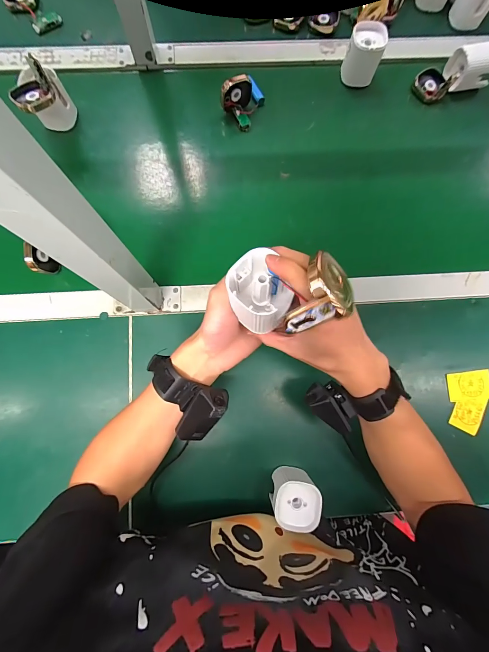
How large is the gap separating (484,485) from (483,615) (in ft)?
0.89

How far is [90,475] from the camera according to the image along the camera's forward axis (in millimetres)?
333

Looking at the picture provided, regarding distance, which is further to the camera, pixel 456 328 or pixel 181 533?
pixel 456 328

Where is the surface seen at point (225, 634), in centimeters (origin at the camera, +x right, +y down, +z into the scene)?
(-1.2, 20.2, 19.7)

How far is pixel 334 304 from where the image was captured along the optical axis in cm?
22.7

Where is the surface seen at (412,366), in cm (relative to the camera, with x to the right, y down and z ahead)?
(25.6, 6.1, 45.7)

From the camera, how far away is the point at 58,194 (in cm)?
19.3

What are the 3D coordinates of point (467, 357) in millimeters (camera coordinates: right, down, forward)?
(345, 49, 465)

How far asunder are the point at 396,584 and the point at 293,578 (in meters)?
0.09

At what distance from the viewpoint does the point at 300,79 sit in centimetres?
55.3

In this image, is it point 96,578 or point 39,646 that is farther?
point 96,578

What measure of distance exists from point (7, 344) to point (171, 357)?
288 millimetres

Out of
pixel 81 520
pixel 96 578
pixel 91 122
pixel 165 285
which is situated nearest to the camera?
pixel 96 578

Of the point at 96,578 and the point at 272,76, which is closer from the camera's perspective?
the point at 96,578

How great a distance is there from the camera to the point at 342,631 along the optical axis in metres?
0.20

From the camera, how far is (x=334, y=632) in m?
0.20

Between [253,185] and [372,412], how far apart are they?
1.303 ft

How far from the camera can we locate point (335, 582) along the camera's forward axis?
252 mm

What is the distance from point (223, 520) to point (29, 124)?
652 mm

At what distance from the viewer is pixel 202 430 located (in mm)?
315

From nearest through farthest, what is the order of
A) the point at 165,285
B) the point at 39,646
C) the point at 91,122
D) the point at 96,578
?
1. the point at 39,646
2. the point at 96,578
3. the point at 165,285
4. the point at 91,122

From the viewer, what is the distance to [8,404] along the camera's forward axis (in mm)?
432

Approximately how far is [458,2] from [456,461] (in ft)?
2.63
